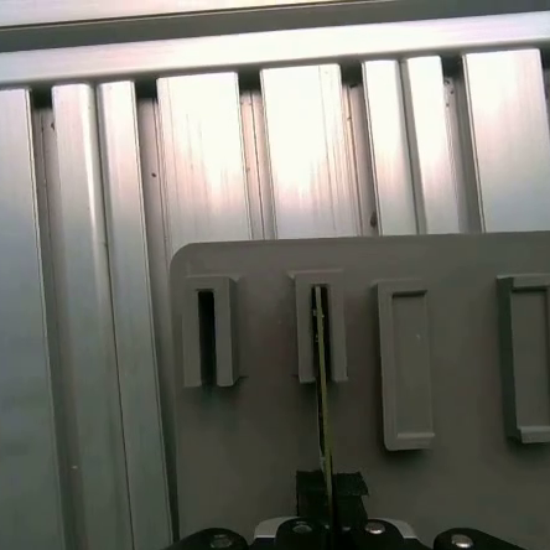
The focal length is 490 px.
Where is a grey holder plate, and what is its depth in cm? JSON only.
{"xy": [487, 411], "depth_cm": 17.9}
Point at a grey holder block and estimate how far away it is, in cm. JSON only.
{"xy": [530, 315], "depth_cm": 17.2}
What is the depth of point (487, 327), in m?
0.18
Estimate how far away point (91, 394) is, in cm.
18.4
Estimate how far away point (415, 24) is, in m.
0.19
